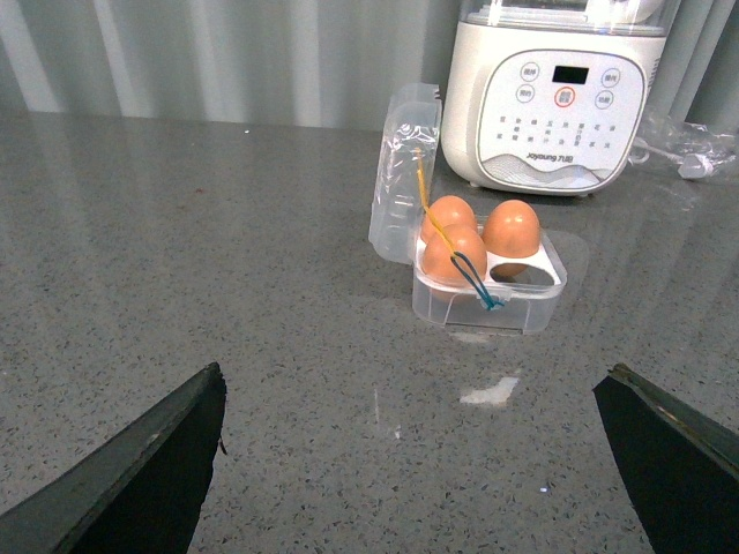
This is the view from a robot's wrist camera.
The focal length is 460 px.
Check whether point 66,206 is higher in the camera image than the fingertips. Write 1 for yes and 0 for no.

1

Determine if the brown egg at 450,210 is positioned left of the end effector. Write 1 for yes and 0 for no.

0

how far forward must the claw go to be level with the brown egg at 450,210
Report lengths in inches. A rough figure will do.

9

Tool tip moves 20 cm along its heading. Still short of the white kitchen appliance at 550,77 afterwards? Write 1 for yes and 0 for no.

1

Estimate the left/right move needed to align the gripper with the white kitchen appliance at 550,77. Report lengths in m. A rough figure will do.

right: 0.16

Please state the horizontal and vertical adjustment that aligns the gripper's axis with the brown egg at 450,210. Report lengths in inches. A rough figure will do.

right: 2, down: 2

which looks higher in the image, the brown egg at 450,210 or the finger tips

the brown egg at 450,210

